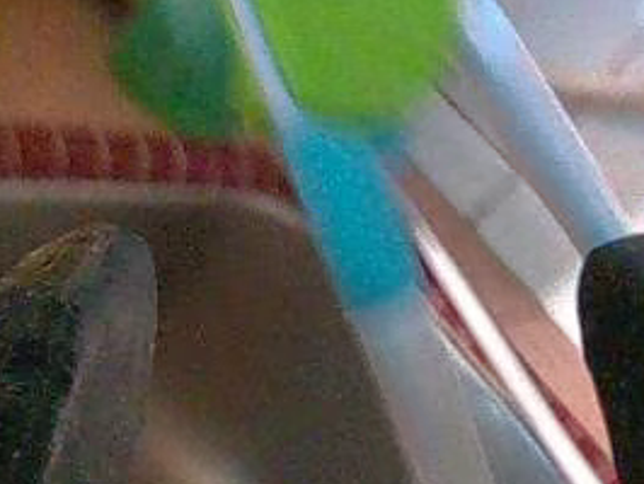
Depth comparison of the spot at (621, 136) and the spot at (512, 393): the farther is the spot at (621, 136).
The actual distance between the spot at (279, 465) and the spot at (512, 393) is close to 114 mm.
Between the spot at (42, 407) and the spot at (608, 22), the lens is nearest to the spot at (42, 407).
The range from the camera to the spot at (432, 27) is 88 mm.
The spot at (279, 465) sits 443 mm from the camera.
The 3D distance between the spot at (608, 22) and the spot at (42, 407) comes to 434 mm.
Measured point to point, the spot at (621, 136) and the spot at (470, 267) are 93 mm apart.
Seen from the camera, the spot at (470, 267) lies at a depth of 454 mm.
